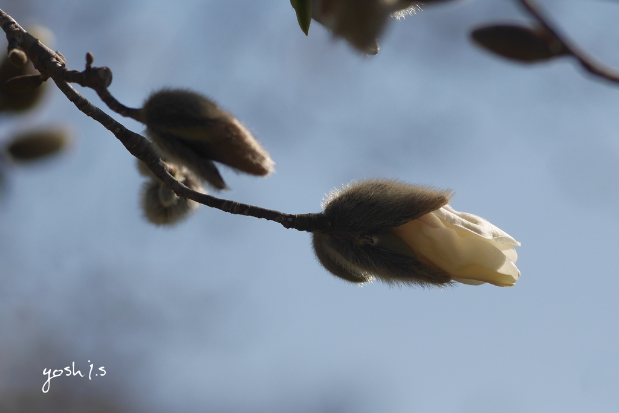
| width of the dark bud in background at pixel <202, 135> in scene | 1.6 cm. |
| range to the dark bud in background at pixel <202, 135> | 14.9 cm. |
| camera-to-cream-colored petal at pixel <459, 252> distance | 13.6 cm. |
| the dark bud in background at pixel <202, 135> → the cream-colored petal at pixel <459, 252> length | 6.6 cm. |
